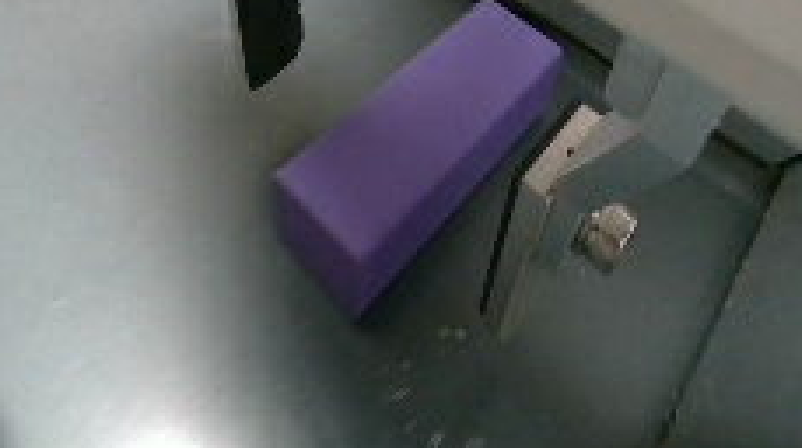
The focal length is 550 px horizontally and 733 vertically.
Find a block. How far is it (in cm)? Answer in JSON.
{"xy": [362, 201], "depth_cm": 14.2}
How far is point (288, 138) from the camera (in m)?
0.181
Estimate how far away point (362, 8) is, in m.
0.219
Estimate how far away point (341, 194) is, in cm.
14.3
